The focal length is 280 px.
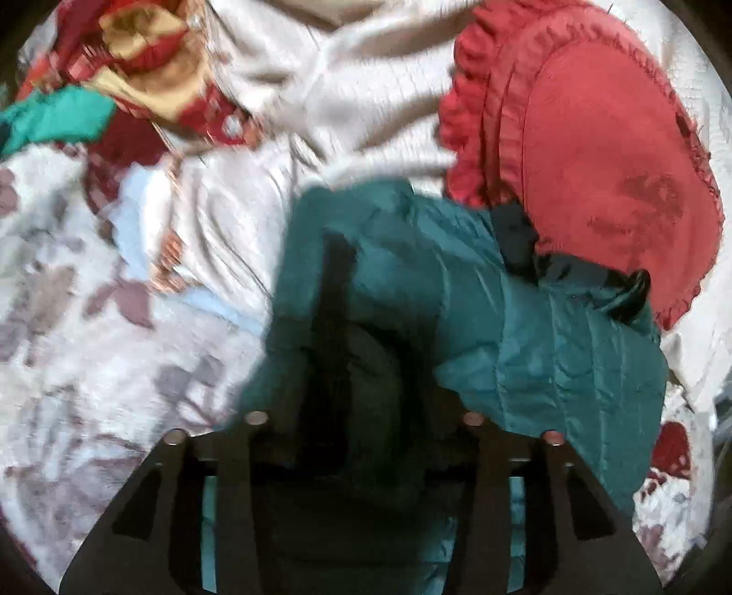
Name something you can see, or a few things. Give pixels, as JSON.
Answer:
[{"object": "round red frilled cushion", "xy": [595, 159]}, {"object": "jacket", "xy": [548, 366]}]

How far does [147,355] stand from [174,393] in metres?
0.032

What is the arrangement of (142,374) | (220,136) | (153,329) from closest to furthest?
(142,374) < (153,329) < (220,136)

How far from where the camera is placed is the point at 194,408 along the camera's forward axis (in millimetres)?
133

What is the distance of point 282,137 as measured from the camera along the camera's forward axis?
0.222 metres

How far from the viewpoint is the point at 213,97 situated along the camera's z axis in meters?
0.245

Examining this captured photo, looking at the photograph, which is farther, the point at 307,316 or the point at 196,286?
the point at 196,286

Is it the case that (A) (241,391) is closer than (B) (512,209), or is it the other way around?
(A) (241,391)

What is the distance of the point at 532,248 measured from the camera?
19.8 cm

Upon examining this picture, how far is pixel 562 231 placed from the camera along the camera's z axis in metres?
0.184

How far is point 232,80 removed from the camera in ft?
0.769

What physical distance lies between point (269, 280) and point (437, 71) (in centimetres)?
24.9

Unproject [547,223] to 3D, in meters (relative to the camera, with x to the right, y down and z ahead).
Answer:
(0.149, -0.062, 0.187)

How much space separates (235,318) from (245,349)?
0.022 m

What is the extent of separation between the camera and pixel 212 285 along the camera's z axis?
16.4 centimetres

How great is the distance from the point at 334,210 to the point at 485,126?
144 mm

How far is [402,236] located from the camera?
17.8 cm

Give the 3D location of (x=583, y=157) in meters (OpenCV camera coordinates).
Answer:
(0.168, -0.109, 0.145)
